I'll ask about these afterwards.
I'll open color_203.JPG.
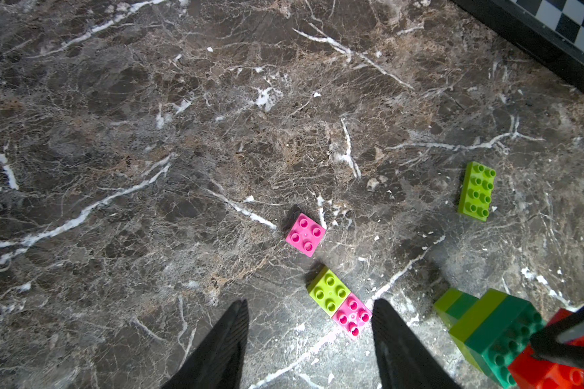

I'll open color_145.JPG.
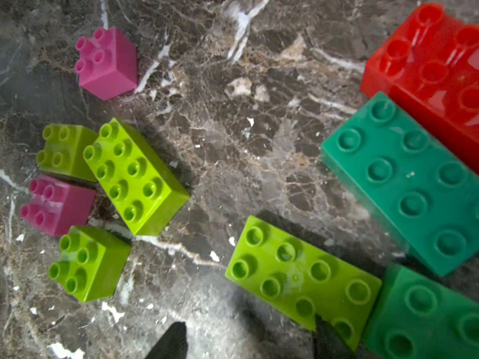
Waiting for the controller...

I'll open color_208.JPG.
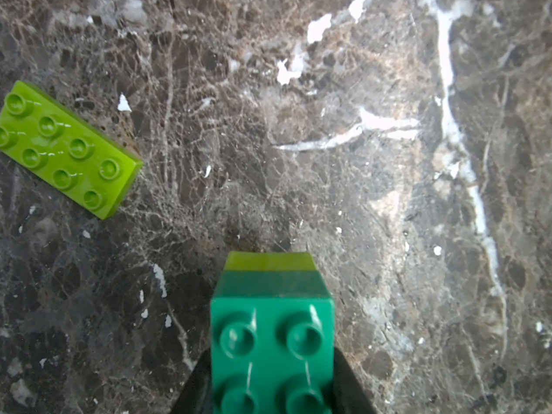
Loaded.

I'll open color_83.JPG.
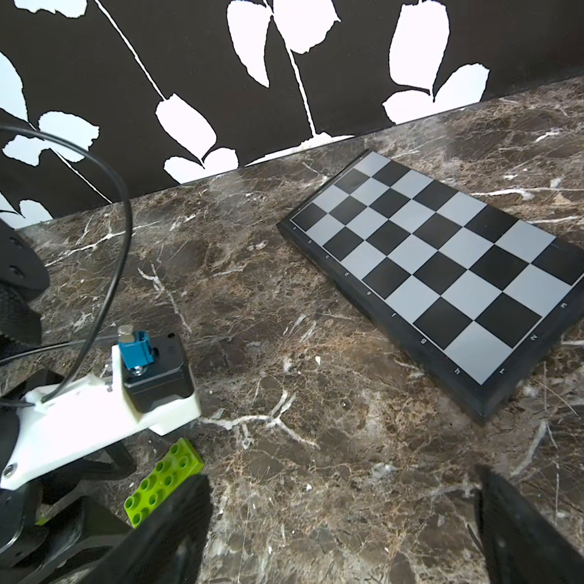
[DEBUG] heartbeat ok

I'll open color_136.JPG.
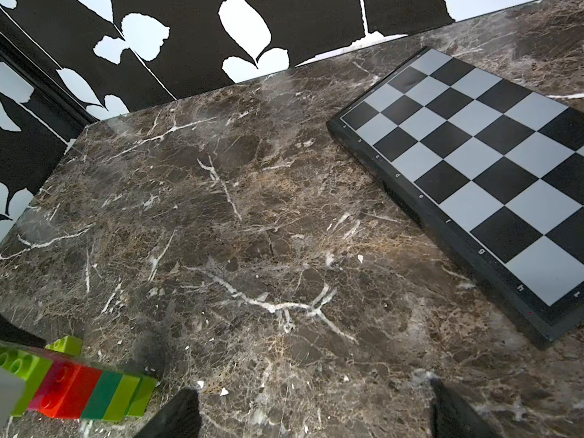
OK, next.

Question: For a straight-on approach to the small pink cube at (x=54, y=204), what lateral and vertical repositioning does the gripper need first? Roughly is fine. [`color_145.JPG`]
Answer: left: 12 cm; up: 2 cm

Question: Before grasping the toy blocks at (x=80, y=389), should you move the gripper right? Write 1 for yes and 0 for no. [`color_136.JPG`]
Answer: 0

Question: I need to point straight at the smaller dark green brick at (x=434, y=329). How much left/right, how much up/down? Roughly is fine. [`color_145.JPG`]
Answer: right: 6 cm; up: 1 cm

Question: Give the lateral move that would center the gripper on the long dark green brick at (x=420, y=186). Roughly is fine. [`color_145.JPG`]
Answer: right: 7 cm

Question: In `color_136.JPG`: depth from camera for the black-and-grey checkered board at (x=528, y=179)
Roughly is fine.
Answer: ~23 cm

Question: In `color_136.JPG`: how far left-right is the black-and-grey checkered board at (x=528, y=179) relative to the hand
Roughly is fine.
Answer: right: 16 cm

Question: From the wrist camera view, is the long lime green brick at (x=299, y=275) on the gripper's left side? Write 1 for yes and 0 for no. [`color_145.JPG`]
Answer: 0

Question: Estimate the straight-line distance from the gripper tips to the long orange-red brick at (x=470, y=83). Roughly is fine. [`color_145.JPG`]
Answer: ~12 cm

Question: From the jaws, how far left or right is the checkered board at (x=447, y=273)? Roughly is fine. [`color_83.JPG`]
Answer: right: 9 cm

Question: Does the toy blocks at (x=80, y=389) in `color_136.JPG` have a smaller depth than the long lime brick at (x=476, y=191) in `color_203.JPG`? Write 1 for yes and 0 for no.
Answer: 1

